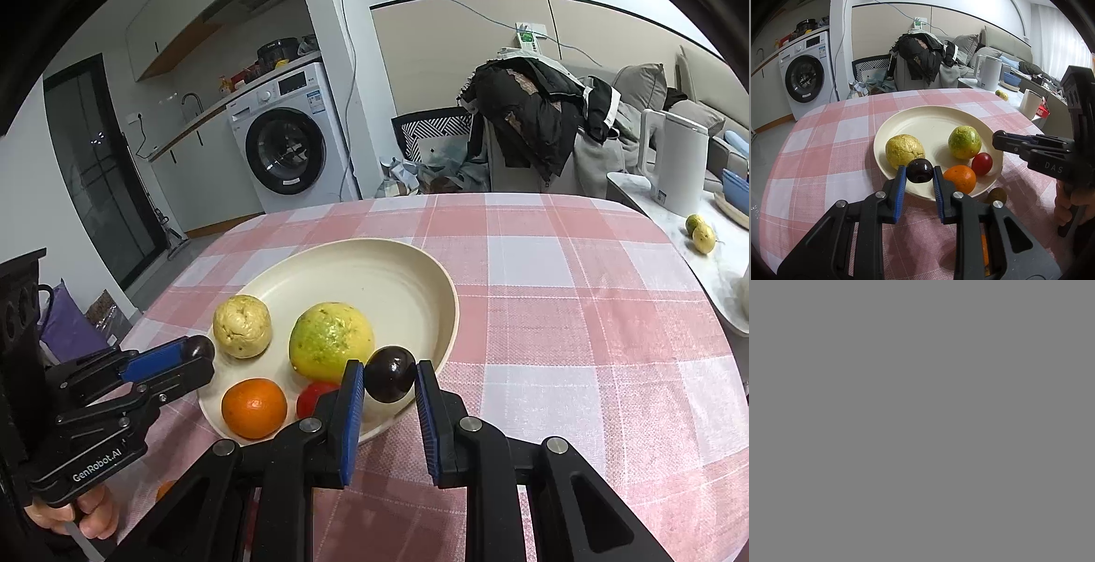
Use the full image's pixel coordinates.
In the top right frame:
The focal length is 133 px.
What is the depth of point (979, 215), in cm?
6.1
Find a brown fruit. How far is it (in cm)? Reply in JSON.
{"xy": [997, 195], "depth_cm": 14.9}
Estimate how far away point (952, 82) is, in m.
1.314
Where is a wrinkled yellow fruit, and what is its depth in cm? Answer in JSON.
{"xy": [904, 150], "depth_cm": 17.8}
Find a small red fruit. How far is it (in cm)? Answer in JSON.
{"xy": [982, 163], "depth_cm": 18.6}
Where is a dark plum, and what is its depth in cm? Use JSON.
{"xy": [920, 173], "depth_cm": 11.4}
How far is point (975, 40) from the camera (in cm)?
132.7
